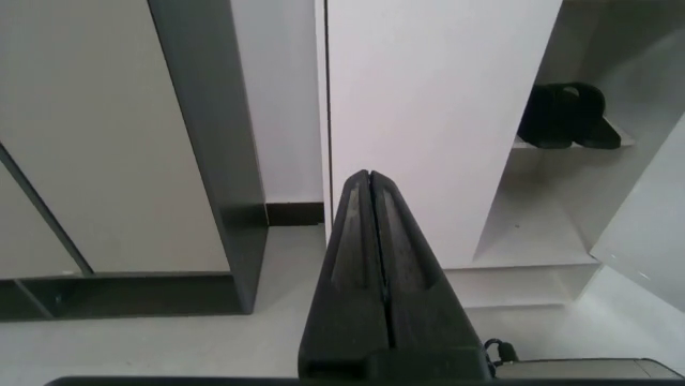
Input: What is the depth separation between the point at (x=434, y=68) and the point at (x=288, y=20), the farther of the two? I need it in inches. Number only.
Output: 9.6
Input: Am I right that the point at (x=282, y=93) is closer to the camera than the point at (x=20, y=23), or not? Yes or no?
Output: no
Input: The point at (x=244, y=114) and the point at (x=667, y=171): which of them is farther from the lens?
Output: point at (x=244, y=114)
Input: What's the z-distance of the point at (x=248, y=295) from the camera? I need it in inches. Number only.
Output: 30.8
